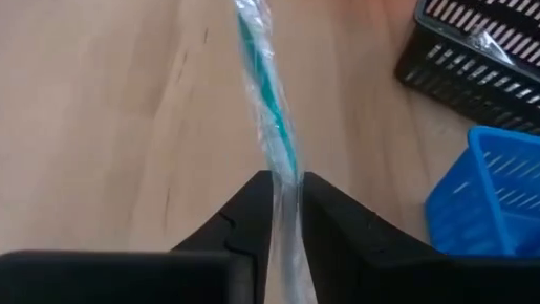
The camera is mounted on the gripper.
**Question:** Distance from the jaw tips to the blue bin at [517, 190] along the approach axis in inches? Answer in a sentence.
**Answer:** Along where the gripper points, the separation between its tips and the blue bin at [517, 190] is 2.3in.

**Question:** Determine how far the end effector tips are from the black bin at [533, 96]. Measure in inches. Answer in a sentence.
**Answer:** Measured at the fingertips, my distance to the black bin at [533, 96] is 6.8in.

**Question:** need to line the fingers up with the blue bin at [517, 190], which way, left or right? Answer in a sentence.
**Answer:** The lateral correction needed for the blue bin at [517, 190] is to the right.

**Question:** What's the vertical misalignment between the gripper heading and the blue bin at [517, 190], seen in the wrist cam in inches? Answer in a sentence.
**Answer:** In the eye-in-hand camera, the up/down gap between the gripper's aim and the blue bin at [517, 190] is 1.5in down.

